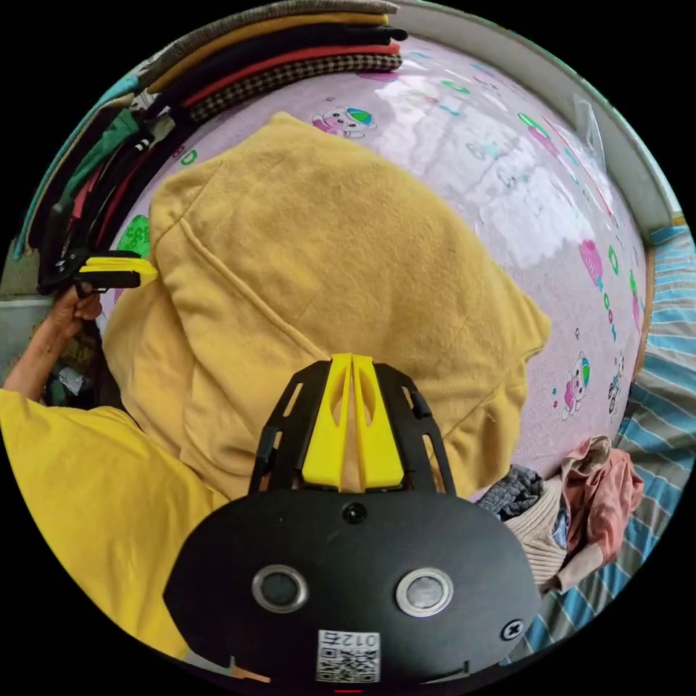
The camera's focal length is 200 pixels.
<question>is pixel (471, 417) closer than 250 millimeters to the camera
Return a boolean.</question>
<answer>True</answer>
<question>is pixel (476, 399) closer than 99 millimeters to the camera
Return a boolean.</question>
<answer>False</answer>
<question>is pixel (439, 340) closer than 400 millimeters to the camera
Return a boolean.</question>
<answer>True</answer>
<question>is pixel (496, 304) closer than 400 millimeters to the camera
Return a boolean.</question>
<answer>True</answer>
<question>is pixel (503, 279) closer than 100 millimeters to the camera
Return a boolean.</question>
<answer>False</answer>
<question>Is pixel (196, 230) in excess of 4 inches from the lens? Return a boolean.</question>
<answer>True</answer>
